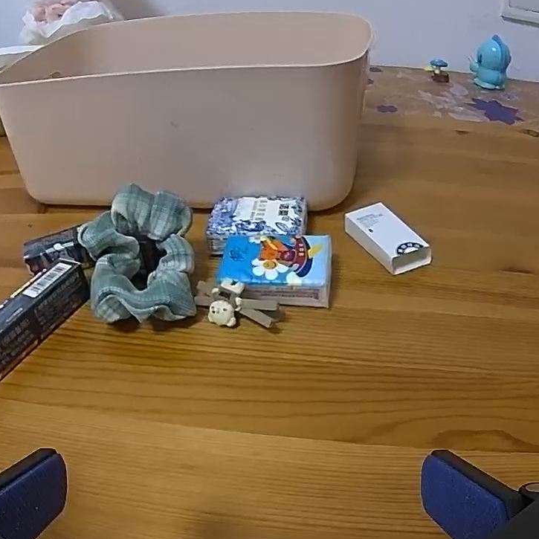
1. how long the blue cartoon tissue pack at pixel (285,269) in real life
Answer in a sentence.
It comes to about 6.6cm.
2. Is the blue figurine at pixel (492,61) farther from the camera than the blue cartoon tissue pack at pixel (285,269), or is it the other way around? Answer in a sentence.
The blue figurine is further.
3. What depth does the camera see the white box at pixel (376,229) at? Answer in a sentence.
It's 36.1cm away.
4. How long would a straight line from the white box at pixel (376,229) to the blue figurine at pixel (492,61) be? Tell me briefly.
42.3cm or so.
